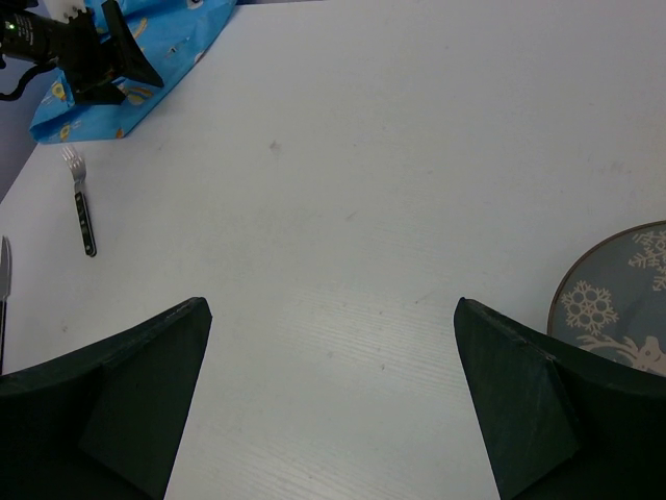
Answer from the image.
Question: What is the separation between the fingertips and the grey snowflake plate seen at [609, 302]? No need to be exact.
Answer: 29 cm.

